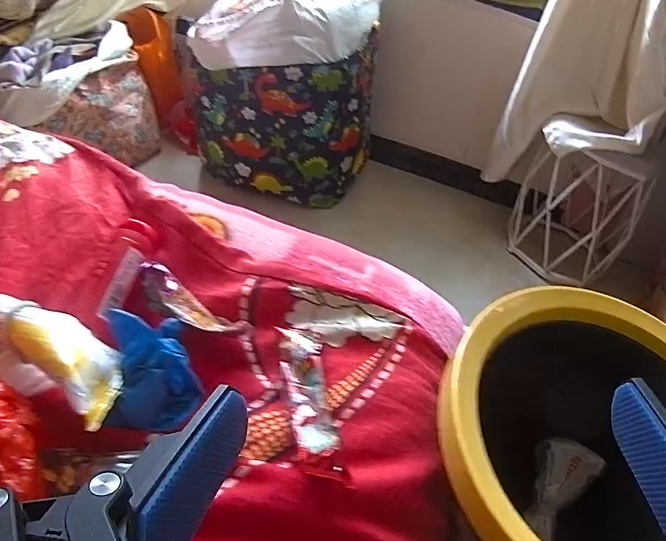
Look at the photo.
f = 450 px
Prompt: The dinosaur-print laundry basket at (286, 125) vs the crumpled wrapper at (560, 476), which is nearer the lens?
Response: The crumpled wrapper

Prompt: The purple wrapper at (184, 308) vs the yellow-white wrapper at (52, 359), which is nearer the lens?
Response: The yellow-white wrapper

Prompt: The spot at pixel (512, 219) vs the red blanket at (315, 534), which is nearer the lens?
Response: The red blanket at (315, 534)

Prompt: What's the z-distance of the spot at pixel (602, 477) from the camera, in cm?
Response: Roughly 34.7 centimetres

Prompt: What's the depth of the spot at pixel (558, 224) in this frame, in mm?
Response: Roughly 1293 millimetres

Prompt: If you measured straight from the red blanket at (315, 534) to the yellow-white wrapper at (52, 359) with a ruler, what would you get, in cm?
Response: Roughly 14.8 centimetres

